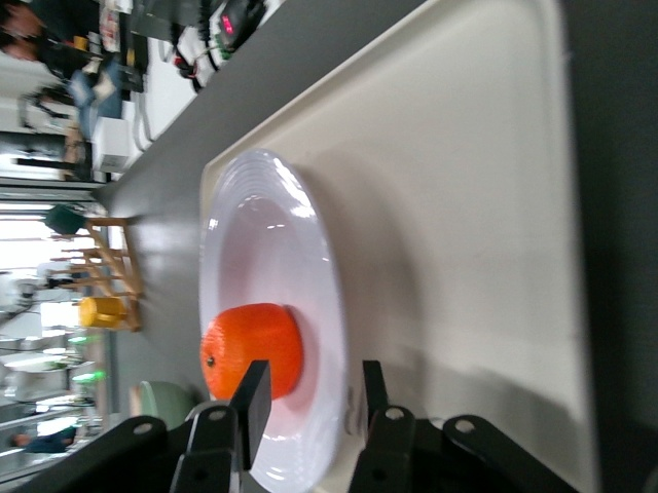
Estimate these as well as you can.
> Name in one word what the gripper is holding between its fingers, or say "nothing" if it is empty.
Plate
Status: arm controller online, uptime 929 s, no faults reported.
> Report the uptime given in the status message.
929 s
> Identify whichever of the spot at (485, 326) and the plate near (268, 226) lies farther from the camera.
The plate near (268, 226), I'd say.
> Would the spot at (199, 383) be farther from the viewpoint than the spot at (213, 350)?
yes
> So which is further, the spot at (140, 253) or the orange near (252, 349)?
The more distant is the spot at (140, 253).
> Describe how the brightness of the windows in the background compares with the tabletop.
The background windows are very bright and washed out, while the tabletop is much darker.
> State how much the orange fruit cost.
I can't tell what the fruit cost from a photo.
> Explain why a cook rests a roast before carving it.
Resting lets the juices settle so that less of them runs out when the meat is cut.
